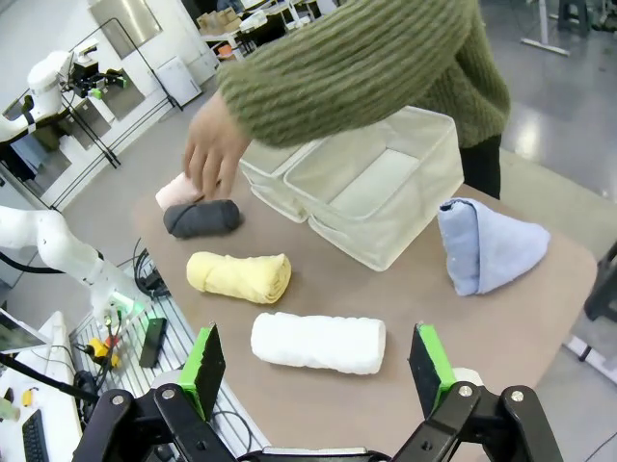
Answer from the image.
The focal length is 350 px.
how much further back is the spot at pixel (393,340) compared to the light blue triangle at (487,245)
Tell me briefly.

Approximately 3.7 inches.

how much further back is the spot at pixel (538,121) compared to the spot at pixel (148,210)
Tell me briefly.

Approximately 30.2 inches.

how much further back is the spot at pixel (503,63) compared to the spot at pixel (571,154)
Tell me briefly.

Approximately 28.6 inches.

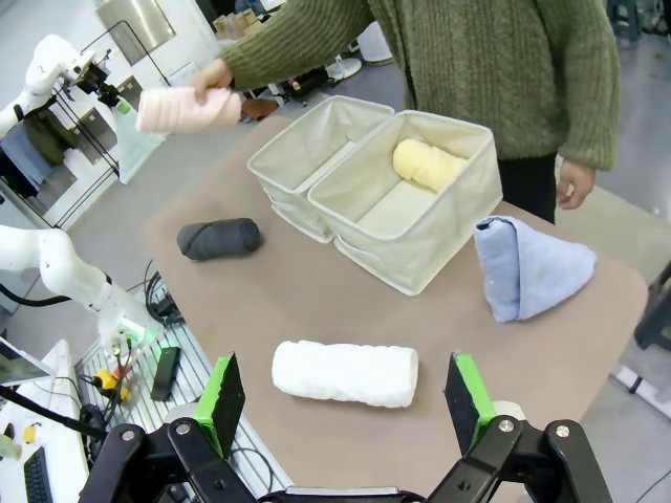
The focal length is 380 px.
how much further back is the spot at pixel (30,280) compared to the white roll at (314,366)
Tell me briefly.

Approximately 109.2 inches.

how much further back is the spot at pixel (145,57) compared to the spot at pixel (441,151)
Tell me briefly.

Approximately 108.1 inches.

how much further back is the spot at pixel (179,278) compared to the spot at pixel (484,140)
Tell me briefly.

Approximately 12.2 inches.

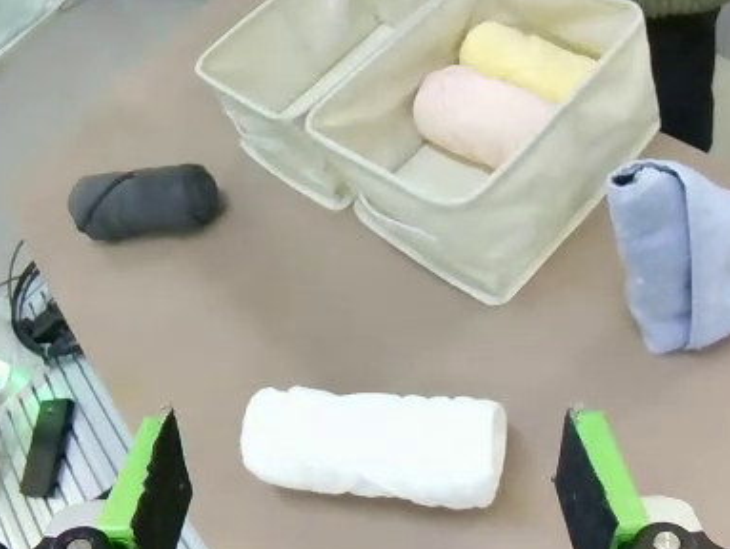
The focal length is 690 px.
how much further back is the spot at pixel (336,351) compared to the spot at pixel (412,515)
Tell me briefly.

Approximately 4.6 inches.

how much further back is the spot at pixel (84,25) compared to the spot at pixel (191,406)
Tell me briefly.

Approximately 113.3 inches.

